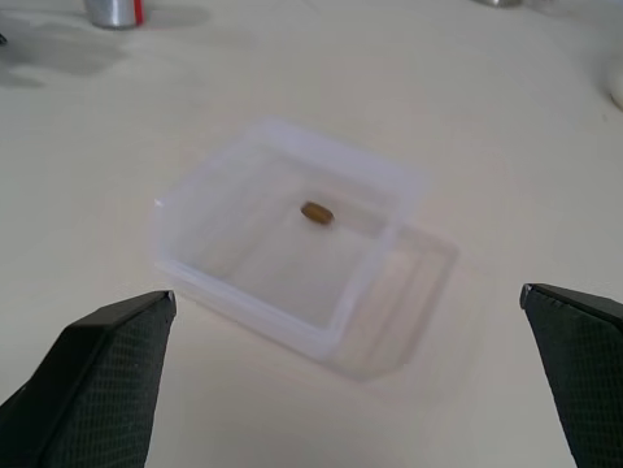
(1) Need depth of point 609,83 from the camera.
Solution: About 46.9 cm
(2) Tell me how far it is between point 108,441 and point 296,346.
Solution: About 17.0 cm
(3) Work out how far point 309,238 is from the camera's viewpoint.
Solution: About 29.9 cm
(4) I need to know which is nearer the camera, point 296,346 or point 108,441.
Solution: Point 108,441
